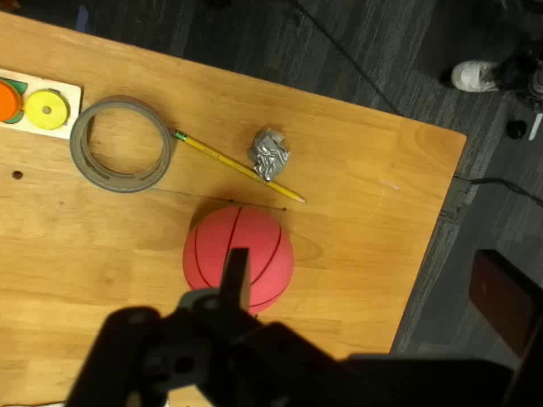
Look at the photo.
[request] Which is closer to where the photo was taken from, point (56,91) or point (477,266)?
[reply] point (477,266)
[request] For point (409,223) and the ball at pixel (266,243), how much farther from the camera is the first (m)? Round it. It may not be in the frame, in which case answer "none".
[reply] 0.15
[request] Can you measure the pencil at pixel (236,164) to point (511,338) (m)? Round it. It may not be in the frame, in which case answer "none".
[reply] 0.38
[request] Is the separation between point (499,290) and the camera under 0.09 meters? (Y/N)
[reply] N
